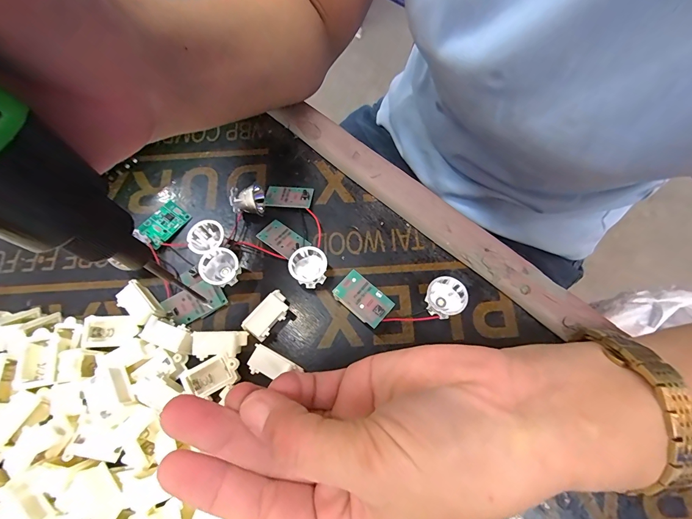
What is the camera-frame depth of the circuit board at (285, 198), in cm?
23.7
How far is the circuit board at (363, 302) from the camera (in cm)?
19.8
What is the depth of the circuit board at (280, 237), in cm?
22.5
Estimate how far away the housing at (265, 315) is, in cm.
20.3
